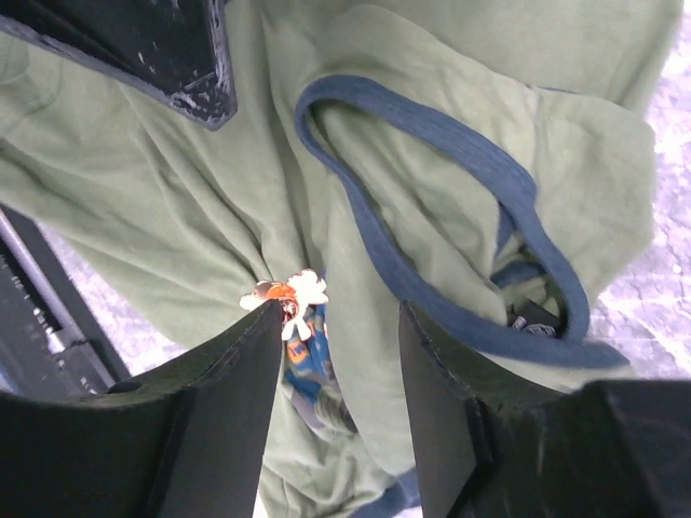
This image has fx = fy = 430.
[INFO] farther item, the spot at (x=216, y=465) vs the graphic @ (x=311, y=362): graphic @ (x=311, y=362)
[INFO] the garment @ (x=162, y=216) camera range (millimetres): 261
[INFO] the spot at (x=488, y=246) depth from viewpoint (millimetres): 196
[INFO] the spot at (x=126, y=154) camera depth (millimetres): 250
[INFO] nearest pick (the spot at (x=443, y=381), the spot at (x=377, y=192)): spot at (x=443, y=381)
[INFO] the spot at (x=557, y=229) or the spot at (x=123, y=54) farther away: spot at (x=557, y=229)
